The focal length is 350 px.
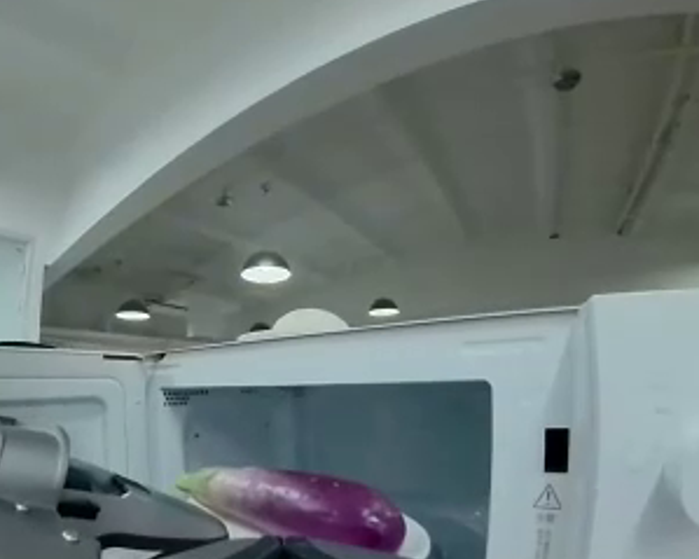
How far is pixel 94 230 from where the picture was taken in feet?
7.18

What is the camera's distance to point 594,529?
112 mm

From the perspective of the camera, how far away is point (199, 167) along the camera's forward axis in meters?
1.77

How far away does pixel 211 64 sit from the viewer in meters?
1.73

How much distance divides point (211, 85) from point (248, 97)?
1.206 feet

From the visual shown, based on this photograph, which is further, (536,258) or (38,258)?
(536,258)

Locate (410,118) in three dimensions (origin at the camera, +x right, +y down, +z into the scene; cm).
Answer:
(53.0, -138.1, 305.4)

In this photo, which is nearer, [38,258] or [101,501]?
[101,501]

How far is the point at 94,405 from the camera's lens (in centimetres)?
23.6

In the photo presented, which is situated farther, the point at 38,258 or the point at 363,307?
the point at 363,307

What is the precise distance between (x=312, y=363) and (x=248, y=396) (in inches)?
8.77

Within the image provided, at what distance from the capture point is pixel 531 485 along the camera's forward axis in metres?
0.15

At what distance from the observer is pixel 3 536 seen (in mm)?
51

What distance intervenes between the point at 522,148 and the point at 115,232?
3.49m

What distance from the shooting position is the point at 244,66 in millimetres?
1579

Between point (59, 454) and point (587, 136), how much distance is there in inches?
152.43

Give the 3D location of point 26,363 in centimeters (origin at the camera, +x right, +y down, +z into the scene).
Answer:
(-24.0, 5.0, 19.4)
